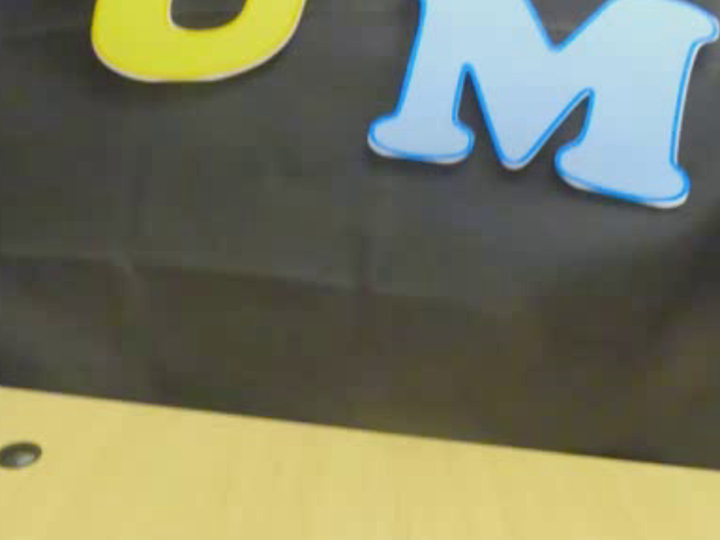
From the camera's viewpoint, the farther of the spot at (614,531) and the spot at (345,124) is the spot at (345,124).
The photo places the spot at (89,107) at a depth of 73.3cm.
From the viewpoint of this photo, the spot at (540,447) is 72.9cm away.
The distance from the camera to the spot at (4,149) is 74.5cm.
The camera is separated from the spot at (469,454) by 66.3cm.
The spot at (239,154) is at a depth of 73.0cm.
